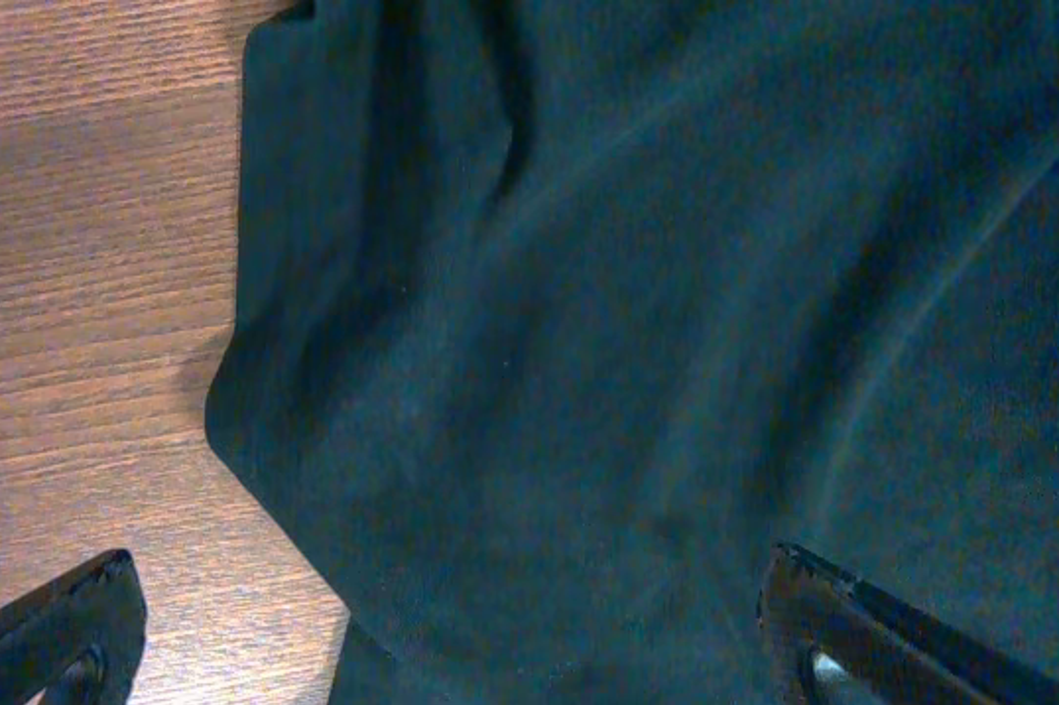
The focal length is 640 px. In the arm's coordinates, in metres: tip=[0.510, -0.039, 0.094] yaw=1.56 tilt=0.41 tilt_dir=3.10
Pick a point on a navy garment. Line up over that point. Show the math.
Navy garment: pixel (662, 282)
Spot straight below the gripper: (447, 451)
Gap right in the picture ≈ 0.065 m
Gap up in the picture ≈ 0.053 m
Picture right, in the arm's axes = (cos(yaw), sin(yaw)) = (cos(1.56), sin(1.56)) = (0.011, 1.000)
Picture up, in the arm's axes = (-sin(yaw), cos(yaw)) = (-1.000, 0.011)
Move = gap right · picture right + gap up · picture up = 0.065 · (0.011, 1.000) + 0.053 · (-1.000, 0.011) = (-0.052, 0.066) m
New position = tip + move = (0.510, -0.039) + (-0.052, 0.066) = (0.458, 0.027) m
Distance to move = √((-0.052)² + 0.066²) = 0.084 m
Lined up before moving (within 0.02 m)? 0.084 ≥ 0.02, so no
